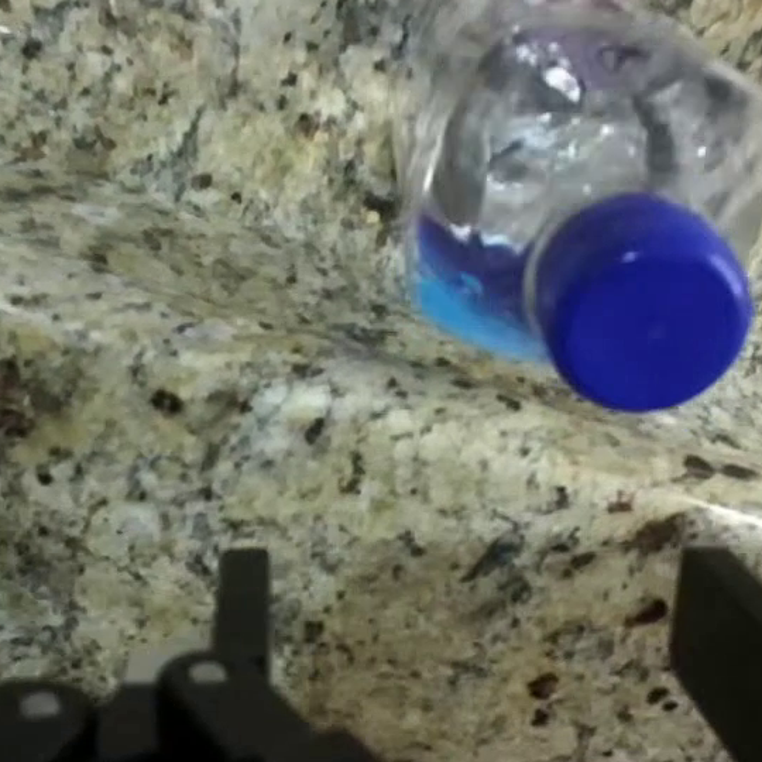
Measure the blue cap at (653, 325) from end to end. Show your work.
Physical span ≈ 3.5 cm
Endpoints: (593, 204), (690, 398)
Span in pixels = √((690 - 593)² + (398 - 204)²) = 217 px
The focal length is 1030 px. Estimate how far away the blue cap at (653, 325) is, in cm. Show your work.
Distance from the camera = focal length × physical span / span in pixels = 1030 × 3.5 / 217 = 16.6 cm
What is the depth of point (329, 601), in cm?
26.4
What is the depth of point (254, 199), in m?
0.33
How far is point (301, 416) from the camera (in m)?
0.24
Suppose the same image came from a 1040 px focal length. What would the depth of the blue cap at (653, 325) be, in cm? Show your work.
Distance from the camera = focal length × physical span / span in pixels = 1040 × 3.5 / 217 = 16.8 cm
